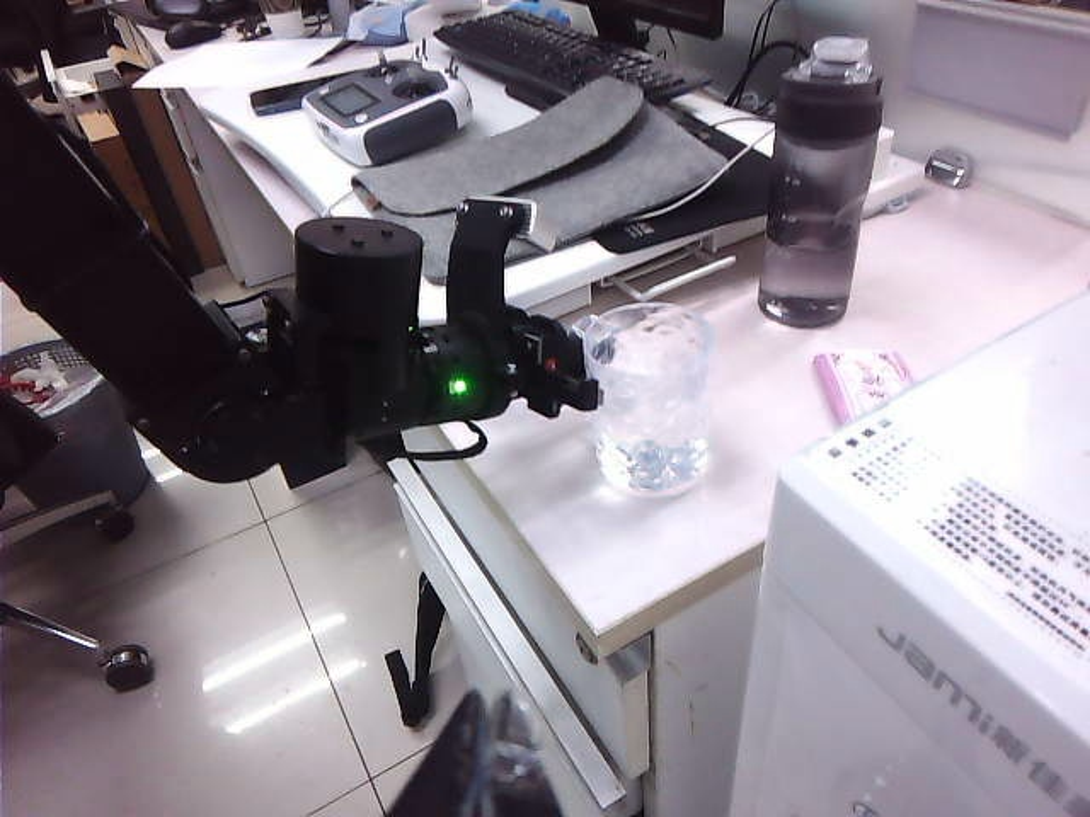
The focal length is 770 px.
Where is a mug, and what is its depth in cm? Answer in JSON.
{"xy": [653, 400], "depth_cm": 44.2}
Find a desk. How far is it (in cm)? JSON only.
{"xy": [716, 496], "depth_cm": 48.4}
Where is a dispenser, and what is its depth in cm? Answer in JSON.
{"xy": [927, 630], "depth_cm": 18.5}
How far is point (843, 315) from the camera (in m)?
0.623
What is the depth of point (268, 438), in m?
0.368
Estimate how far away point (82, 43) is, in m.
2.224
